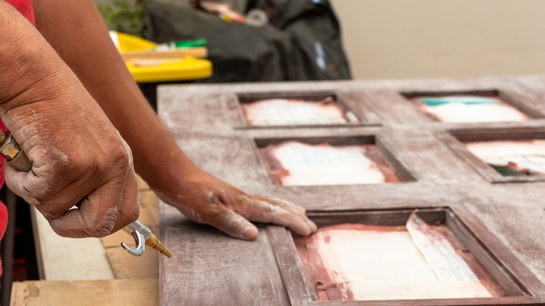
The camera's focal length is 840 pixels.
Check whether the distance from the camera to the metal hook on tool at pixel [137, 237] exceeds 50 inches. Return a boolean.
false
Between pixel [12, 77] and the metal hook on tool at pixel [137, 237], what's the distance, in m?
Close to 0.153 metres.
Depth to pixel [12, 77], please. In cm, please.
56.8 centimetres from the camera.
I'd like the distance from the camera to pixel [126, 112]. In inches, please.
I'd say 31.1 inches.
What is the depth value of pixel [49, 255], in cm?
Its depth is about 94.7 centimetres.
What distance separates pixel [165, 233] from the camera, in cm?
Roughly 79.8 centimetres from the viewpoint.
